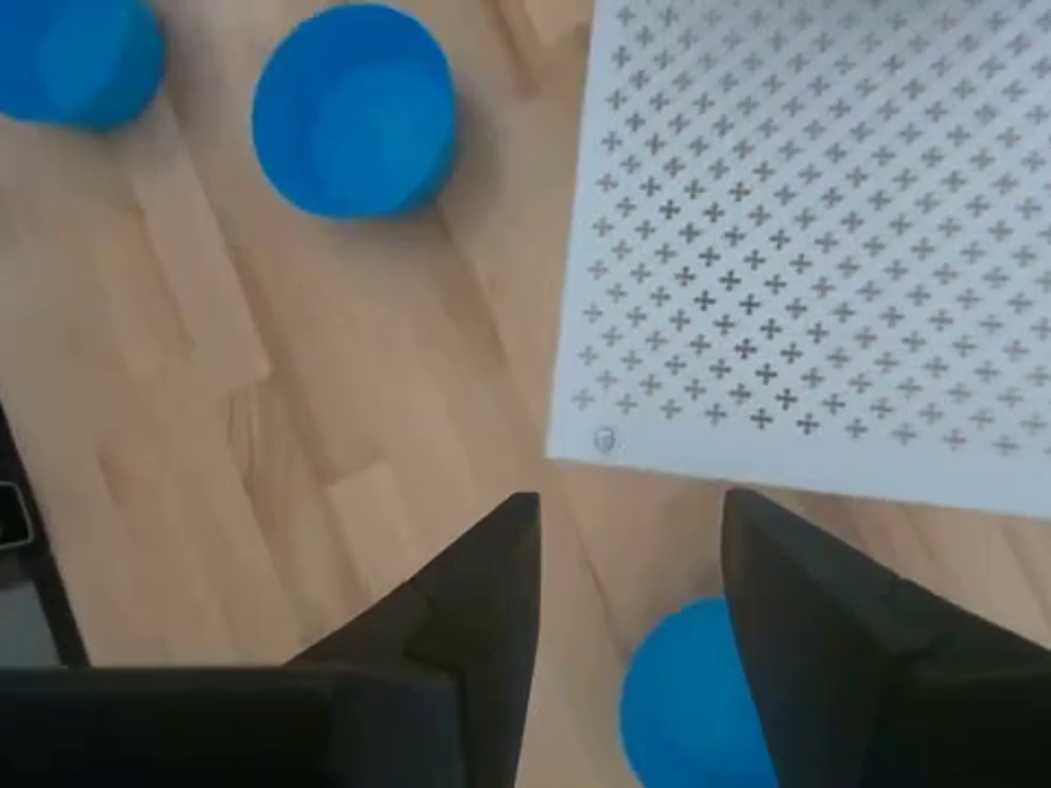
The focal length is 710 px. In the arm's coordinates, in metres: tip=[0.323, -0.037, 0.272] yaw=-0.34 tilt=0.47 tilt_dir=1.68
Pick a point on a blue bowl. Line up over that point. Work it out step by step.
Blue bowl: pixel (353, 95)
Where the gripper would land: (688, 474)
Error right in the image: about -0.204 m
Error up in the image: about 0.221 m
Image right, in the arm's axes = (cos(yaw), sin(yaw)) = (cos(-0.34), sin(-0.34)) = (0.943, -0.333)
Image up, in the arm's axes = (-sin(yaw), cos(yaw)) = (0.333, 0.943)
Move = error right * image right + error up * image up = -0.204 * (0.943, -0.333) + 0.221 * (0.333, 0.943) = (-0.119, 0.276) m
Target = tip + move = (0.323, -0.037) + (-0.119, 0.276) = (0.204, 0.239) m
Distance to move = sqrt((-0.119)^2 + 0.276^2) = 0.301 m
Lined up before moving (within 0.02 m)? 0.301 >= 0.02, so no
